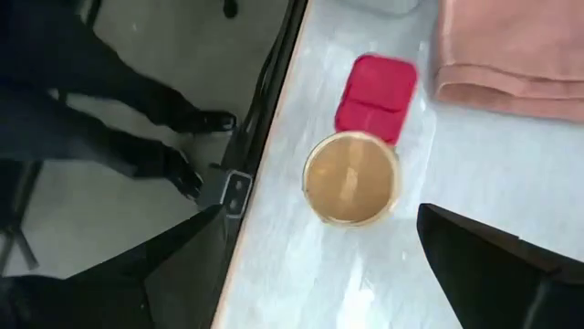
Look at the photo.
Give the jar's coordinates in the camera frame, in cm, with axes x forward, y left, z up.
(18.1, -3.3, -0.7)
